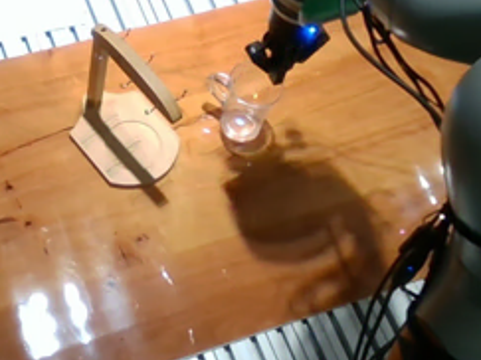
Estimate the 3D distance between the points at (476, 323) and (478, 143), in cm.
23.7
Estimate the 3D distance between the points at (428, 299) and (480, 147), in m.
0.258
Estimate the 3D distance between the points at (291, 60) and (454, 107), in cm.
55.1
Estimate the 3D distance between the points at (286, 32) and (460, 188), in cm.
47.4
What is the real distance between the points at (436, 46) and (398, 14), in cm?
4.8
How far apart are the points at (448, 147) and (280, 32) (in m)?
0.480
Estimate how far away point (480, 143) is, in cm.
74.6
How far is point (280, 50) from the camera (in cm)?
127.4
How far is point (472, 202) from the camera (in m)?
0.799
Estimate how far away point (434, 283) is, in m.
0.950
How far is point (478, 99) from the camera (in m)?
0.747
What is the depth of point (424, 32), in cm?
87.2
